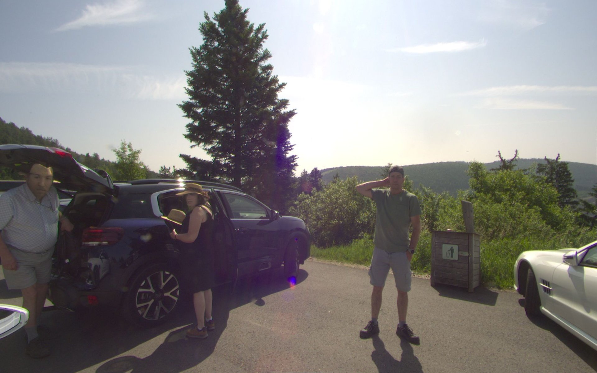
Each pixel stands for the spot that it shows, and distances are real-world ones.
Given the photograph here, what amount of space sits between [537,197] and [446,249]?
12078mm

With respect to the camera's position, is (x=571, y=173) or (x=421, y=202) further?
(x=571, y=173)

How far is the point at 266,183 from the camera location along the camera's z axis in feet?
45.3

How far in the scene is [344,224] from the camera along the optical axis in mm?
20650

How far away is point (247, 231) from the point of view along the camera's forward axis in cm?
466

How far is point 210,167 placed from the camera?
1369 centimetres

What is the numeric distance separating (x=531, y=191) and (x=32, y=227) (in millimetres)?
17421

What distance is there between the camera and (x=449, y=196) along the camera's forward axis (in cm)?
1616

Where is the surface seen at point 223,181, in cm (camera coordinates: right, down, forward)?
(-433, -58, 1748)

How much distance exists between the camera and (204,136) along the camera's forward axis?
14625mm

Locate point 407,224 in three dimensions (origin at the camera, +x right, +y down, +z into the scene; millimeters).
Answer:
(1107, 318, 3124)

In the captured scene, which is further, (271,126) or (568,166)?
(568,166)

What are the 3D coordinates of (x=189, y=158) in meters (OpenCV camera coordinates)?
(-5.01, -1.46, 13.99)

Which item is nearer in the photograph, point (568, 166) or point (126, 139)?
point (126, 139)

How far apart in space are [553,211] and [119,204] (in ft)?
60.8

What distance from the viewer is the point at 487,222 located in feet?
36.6

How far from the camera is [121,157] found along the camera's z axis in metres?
17.4

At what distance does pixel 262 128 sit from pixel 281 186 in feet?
9.16

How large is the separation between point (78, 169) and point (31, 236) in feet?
2.35

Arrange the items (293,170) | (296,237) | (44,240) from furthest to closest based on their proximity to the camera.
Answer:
1. (293,170)
2. (296,237)
3. (44,240)

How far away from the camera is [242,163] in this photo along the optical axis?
13.1 m

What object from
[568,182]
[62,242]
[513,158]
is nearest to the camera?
[62,242]

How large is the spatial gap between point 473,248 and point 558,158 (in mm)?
57473
